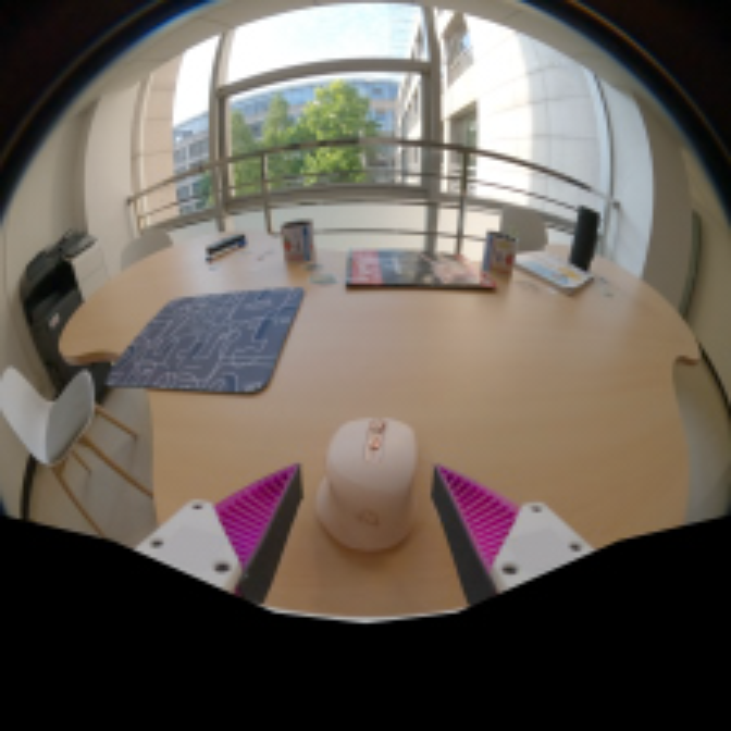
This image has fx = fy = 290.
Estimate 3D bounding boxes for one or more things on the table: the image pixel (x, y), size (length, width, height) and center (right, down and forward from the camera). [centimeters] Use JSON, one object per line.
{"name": "beige computer mouse", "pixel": [363, 497], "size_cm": [9.9, 6.5, 4.1], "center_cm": [0.2, 8.1, 19.2]}

